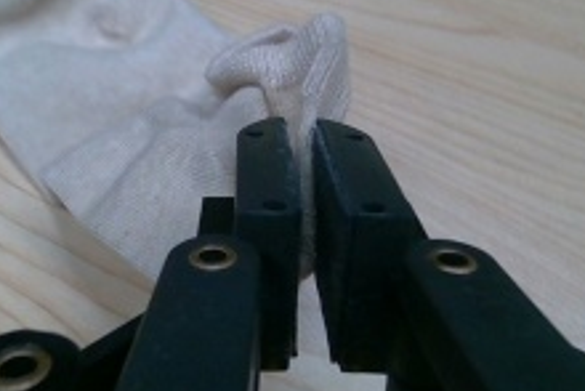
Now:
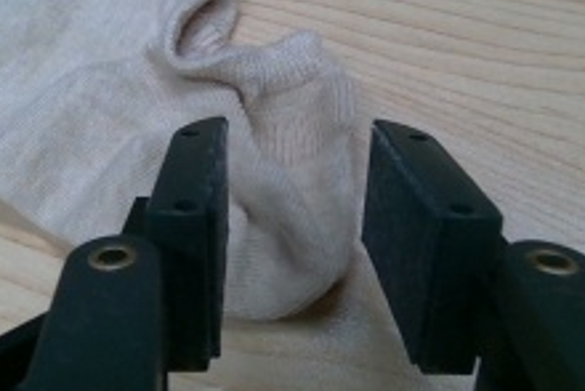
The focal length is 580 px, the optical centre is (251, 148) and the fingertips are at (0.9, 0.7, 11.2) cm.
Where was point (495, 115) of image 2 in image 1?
[558, 231]
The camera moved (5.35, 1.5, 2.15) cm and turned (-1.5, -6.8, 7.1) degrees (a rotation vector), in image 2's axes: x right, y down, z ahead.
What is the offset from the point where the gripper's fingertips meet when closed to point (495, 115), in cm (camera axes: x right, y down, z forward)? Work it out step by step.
Match in image 1: (558, 231)
Lens distortion: small
With the camera's turn undone = (558, 231) rotated by (1.5, 6.8, -7.1) degrees = (659, 175)
Parallax in x = 659 − 495 = 164 px
Pixels from centre = 659 − 251 = 408 px
Depth = (focal length × move right − pixels from centre × move ahead) ÷ parallax = (580 × 5.35 − 408 × 2.15) ÷ 164 = (3103 − 877.2) ÷ 164 = 2225.8 ÷ 164 = 13.6 cm
Right of the camera = (x − centre x) × depth ÷ focal length = (495 − 251) × 13.6 ÷ 580 = 5.7 cm
Down from the camera = (y − centre y) × depth ÷ focal length = (115 − 148) × 13.6 ÷ 580 = -0.8 cm
From the fingertips = (right, down, depth) − fingertips = (5.7, -0.8, 13.6) − (0.9, 0.7, 11.2) = (4.8, -1.5, 2.4) cm
Would closing now pinch that exact spot? no
